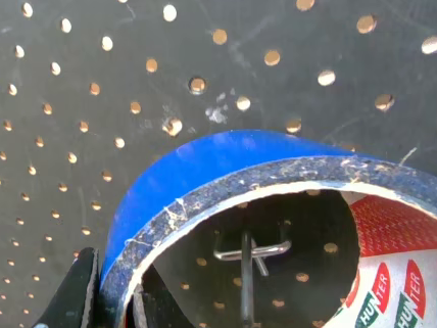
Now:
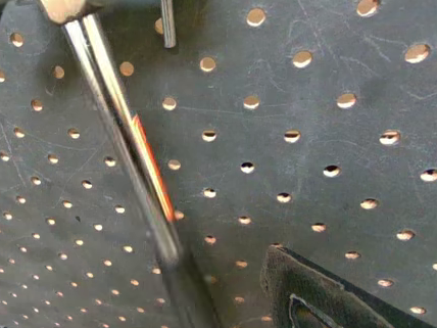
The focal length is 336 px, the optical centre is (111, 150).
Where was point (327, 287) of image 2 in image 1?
on the gripper
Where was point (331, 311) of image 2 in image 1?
on the gripper
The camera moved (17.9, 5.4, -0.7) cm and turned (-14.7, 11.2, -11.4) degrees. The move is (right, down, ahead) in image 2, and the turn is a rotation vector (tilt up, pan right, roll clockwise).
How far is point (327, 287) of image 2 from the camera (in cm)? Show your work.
Same point in image 1: it moves with the camera, so can't triangulate
Estimated depth ≈ 7.4 cm
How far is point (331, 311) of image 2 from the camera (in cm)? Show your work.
Same point in image 1: it moves with the camera, so can't triangulate
Estimated depth ≈ 7.0 cm
